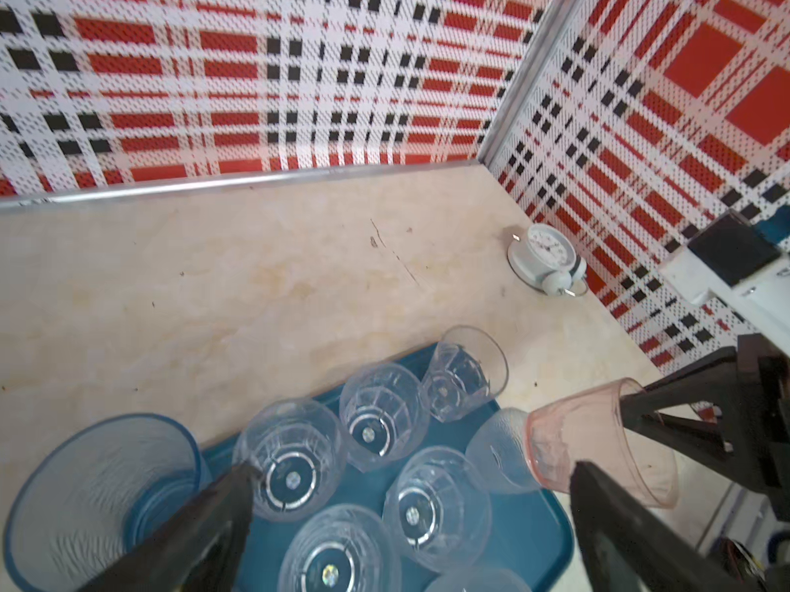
the dark teal tray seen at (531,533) L/R of the gripper: right
fingertips to the dark teal tray along approach axis: 156mm
